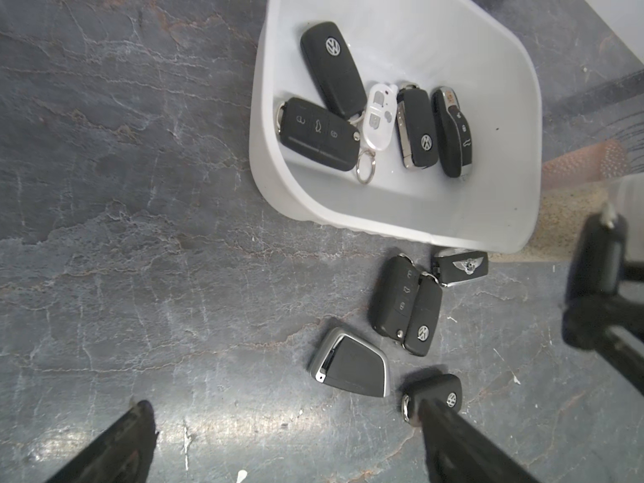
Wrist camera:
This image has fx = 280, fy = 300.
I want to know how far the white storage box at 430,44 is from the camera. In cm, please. 22.8 cm.
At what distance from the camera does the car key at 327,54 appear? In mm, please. 203 mm.
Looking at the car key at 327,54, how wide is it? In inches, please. 1.4 in.
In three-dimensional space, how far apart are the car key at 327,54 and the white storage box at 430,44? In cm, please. 9.4 cm.
